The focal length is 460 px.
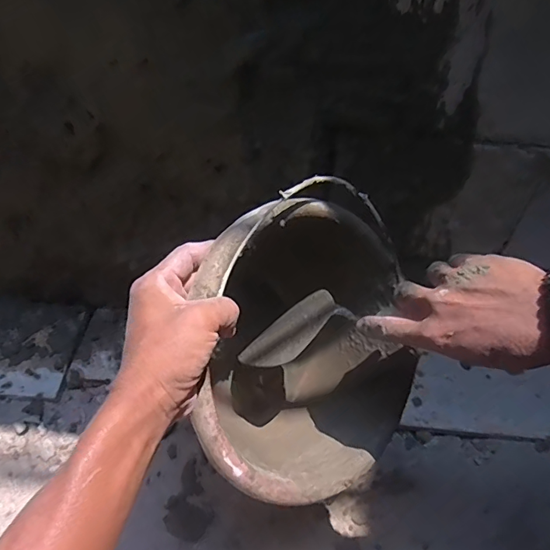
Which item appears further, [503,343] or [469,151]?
[469,151]

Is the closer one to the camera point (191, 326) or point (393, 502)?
point (191, 326)

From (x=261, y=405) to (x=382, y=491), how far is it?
0.267 meters

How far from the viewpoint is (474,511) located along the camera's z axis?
630 mm

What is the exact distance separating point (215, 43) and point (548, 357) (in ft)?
1.398

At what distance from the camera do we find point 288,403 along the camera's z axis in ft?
1.658

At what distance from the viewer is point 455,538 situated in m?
0.598

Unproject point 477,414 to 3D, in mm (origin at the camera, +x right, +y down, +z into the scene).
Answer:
(315, 217, 708)

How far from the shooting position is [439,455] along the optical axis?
2.204 feet

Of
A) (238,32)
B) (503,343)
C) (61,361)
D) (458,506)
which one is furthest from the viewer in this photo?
(61,361)

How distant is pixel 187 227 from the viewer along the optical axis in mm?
689

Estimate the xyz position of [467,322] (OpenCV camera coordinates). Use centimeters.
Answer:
(13.6, 3.3, 32.0)

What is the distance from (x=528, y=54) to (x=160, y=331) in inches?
18.44

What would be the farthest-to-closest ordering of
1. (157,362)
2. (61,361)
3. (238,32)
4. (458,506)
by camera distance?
(61,361)
(458,506)
(238,32)
(157,362)

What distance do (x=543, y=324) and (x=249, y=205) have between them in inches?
16.76

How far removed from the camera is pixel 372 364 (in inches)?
18.80

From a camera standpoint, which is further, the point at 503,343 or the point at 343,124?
the point at 343,124

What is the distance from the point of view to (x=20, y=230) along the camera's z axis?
2.326 feet

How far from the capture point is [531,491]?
25.99 inches

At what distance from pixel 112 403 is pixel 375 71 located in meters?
0.429

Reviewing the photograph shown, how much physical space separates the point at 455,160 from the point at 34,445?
2.334ft

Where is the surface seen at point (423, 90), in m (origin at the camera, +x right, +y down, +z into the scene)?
(0.166, -0.207, 0.510)

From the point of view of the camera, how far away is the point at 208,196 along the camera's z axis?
0.638 meters
